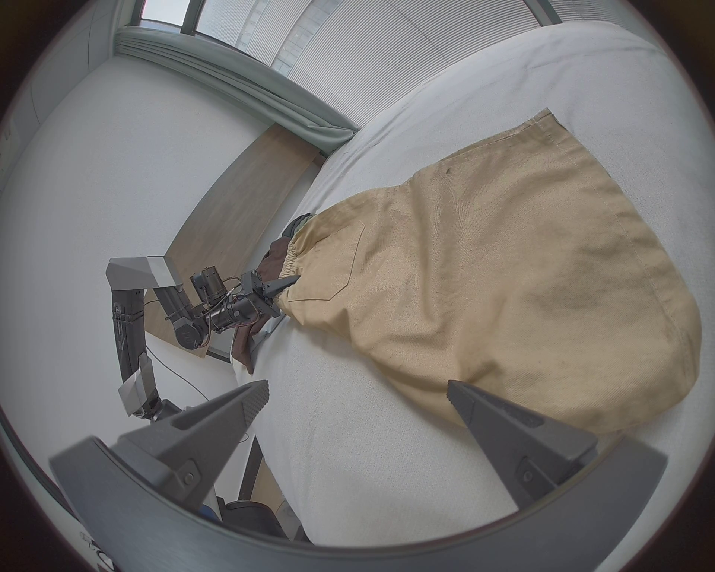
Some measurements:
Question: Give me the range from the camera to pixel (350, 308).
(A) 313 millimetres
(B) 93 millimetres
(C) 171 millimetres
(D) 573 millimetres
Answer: (C)

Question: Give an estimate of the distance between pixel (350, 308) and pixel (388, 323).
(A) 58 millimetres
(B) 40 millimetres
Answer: (B)

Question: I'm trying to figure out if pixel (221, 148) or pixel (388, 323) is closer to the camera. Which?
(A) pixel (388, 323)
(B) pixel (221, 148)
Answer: (A)

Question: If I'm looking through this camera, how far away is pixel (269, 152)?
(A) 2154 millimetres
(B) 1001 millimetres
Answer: (B)

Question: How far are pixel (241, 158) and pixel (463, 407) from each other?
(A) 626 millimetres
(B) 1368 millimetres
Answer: (B)

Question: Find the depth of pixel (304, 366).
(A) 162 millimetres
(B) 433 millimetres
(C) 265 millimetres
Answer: (C)

